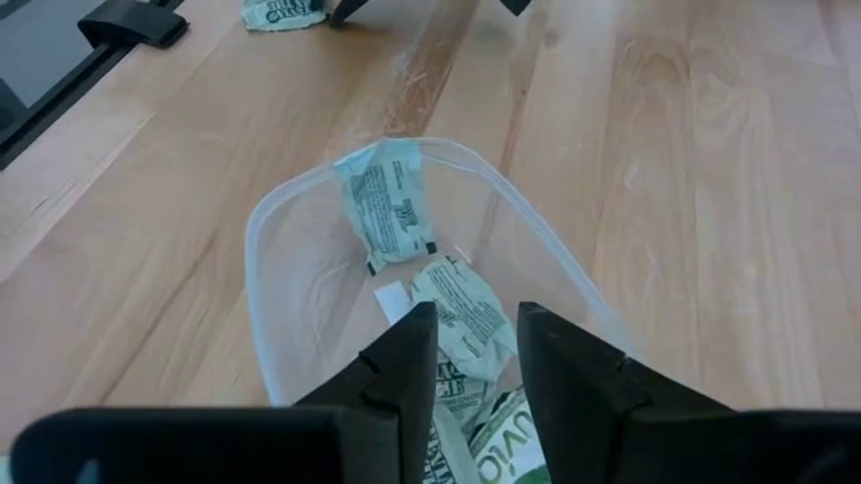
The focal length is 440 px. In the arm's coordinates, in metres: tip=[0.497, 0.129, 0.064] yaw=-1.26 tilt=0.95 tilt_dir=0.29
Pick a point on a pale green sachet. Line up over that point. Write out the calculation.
Pale green sachet: pixel (476, 330)
Spot straight below the gripper: (458, 383)
Error right in the picture ≈ 0.006 m
Error up in the picture ≈ 0.019 m
Picture right, in the arm's axes = (cos(yaw), sin(yaw)) = (cos(-1.26), sin(-1.26)) = (0.306, -0.952)
Picture up, in the arm's axes = (-sin(yaw), cos(yaw)) = (0.952, 0.306)
Move = error right · picture right + error up · picture up = 0.006 · (0.306, -0.952) + 0.019 · (0.952, 0.306) = (0.020, 0.000) m
Goal = tip + move = (0.497, 0.129) + (0.020, 0.000) = (0.517, 0.129) m
Length of the move = √(0.020² + 0.000²) = 0.02000 m
Lined up already (within 0.02 m)? 0.02000 ≥ 0.02, so no
